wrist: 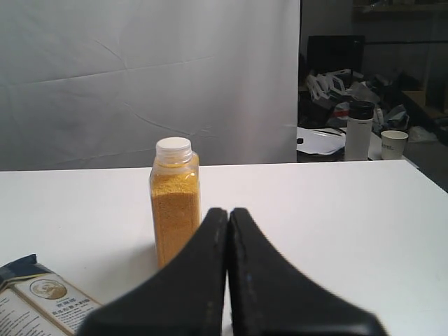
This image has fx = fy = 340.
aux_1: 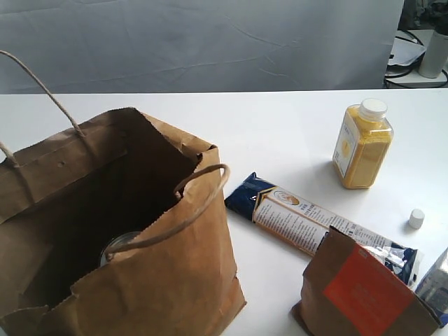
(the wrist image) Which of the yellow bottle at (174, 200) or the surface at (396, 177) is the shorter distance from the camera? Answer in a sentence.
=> Of the two, the yellow bottle at (174, 200) and the surface at (396, 177), the one nearest the camera is the yellow bottle at (174, 200).
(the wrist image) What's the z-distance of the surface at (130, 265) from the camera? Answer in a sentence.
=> Relative to the camera, the surface at (130, 265) sits at a depth of 441 mm.
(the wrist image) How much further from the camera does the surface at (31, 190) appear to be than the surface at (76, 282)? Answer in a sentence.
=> Along the depth axis, the surface at (31, 190) lies beyond the surface at (76, 282) by 219 mm.
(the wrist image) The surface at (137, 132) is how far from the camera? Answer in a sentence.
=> Measured from the camera, the surface at (137, 132) is 1022 mm away.
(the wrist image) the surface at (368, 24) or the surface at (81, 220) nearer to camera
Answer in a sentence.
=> From the camera's viewpoint, the closer of the surface at (368, 24) and the surface at (81, 220) is the surface at (81, 220).
